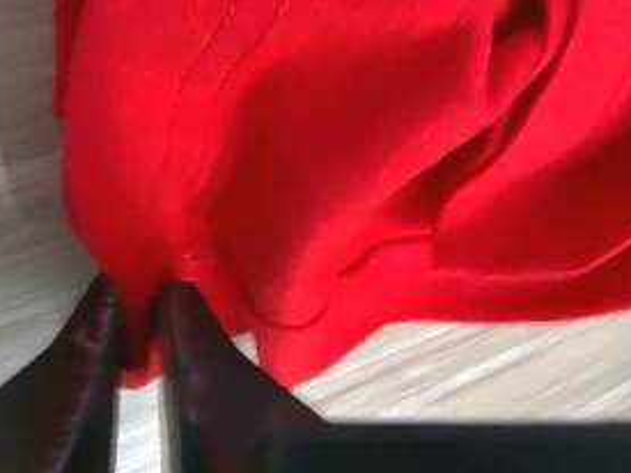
How far back from the lens is point [331, 400]? Round it.

8 inches.

what is distance between point [72, 104] and point [191, 198]
Round it.

1 inch.

Measure point [416, 260] to point [88, 95], straight line. Round it.

3 inches.

From where this photo was taken, how far away is point [88, 95]? Round it.

5 inches.

